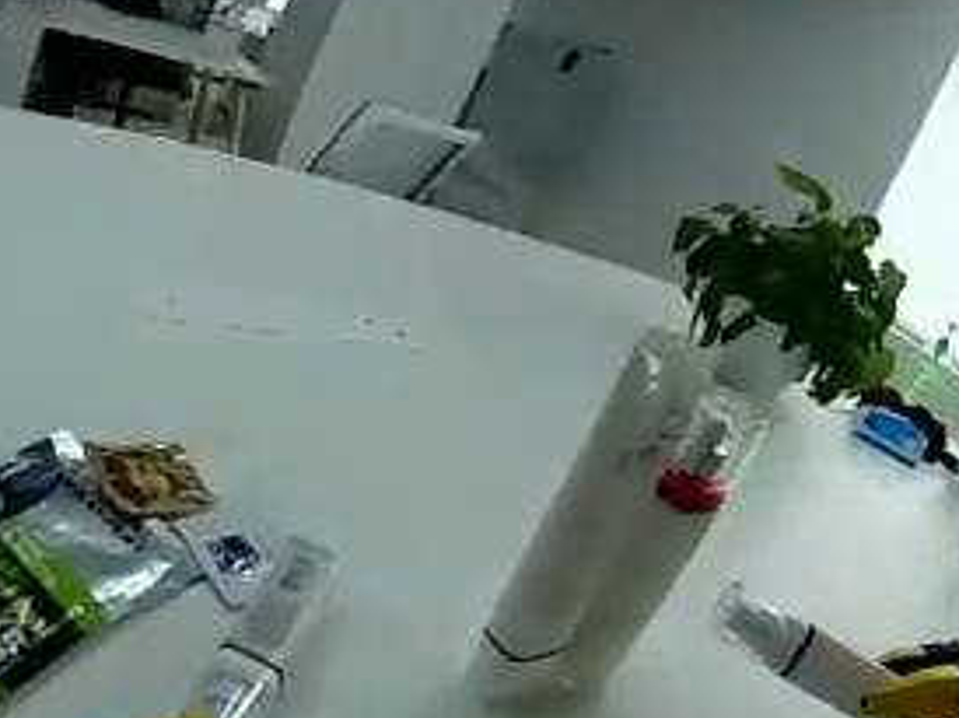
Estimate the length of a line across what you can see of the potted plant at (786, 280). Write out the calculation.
Physical size ≈ 31.1 cm
Edges: (753, 209), (839, 393)
Apparent size = √((839 - 753)² + (393 - 209)²) = 203 px
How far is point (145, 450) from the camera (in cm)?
35.6
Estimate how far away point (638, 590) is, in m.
0.338
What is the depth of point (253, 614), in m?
0.267
